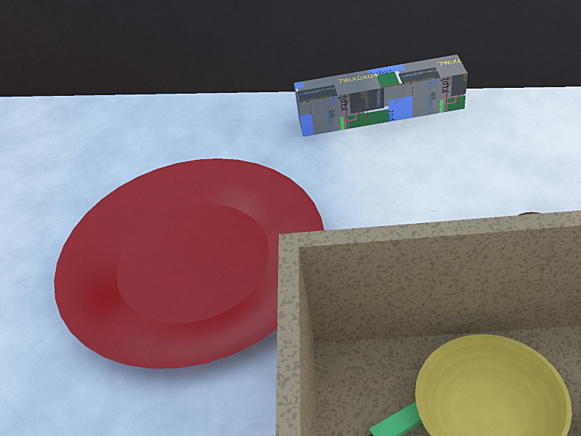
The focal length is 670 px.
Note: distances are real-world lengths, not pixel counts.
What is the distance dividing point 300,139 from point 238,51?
14.92 inches

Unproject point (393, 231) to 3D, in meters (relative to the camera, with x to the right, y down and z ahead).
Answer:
(0.070, 0.009, 0.450)

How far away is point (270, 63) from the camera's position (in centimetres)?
104.9

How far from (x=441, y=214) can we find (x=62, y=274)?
350 millimetres

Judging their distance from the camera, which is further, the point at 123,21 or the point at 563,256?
the point at 123,21

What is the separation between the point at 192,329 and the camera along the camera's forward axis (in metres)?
0.552

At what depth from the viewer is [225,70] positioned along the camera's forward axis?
107.1 cm

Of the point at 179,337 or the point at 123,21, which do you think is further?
the point at 123,21

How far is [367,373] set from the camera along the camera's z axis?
0.509 m

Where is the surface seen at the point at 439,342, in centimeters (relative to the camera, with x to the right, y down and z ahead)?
(11.6, 9.7, 52.1)

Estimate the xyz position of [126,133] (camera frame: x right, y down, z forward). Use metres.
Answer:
(-0.187, -0.097, 0.761)

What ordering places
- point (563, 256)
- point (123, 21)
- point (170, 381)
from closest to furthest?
point (563, 256), point (170, 381), point (123, 21)

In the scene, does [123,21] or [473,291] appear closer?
[473,291]

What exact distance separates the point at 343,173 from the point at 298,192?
0.063m

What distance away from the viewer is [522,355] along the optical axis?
1.588 feet

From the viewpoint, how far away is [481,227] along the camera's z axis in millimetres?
443

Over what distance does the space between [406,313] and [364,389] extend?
65 mm

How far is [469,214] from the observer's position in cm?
61.4

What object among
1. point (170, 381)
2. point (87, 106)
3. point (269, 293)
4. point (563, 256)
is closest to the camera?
point (563, 256)

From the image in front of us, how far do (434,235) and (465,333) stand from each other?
0.120m

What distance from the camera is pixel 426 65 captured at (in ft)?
2.308

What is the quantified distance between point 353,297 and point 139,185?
0.284 meters

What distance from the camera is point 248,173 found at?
26.22 inches
